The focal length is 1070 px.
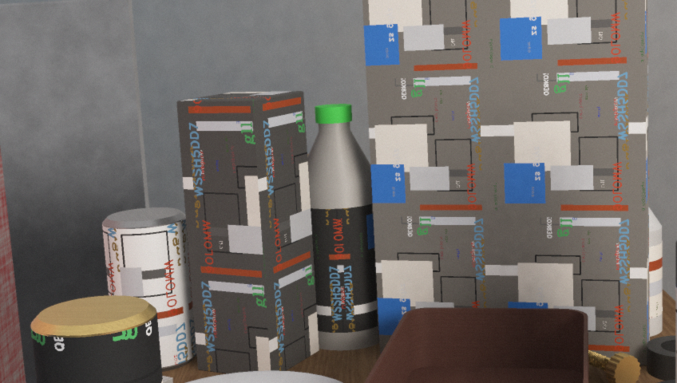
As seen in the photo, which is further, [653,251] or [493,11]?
[653,251]

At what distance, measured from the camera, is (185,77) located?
11.746 feet

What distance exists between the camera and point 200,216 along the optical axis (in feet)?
2.664

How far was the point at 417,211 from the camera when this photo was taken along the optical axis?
0.825m

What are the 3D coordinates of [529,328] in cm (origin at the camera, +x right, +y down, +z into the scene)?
(14.1, 10.1, 78.7)

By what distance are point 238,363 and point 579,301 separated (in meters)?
0.263

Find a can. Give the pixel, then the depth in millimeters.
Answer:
(155, 274), 824 millimeters

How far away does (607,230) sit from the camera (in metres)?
0.783

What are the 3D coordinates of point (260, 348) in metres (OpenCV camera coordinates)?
(-0.059, 0.119, 0.806)

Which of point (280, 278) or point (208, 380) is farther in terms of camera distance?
point (280, 278)

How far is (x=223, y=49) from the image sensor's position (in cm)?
353.0

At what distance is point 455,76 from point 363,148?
8.788ft

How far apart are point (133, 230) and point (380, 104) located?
21.2 centimetres

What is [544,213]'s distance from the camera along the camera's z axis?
0.795 meters

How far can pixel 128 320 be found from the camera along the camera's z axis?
1.805ft

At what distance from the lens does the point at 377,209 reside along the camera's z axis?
2.736 feet

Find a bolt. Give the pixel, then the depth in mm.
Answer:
(616,366), 742 mm

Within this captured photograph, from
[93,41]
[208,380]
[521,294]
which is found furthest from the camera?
[93,41]

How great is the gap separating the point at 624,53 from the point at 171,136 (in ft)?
9.763
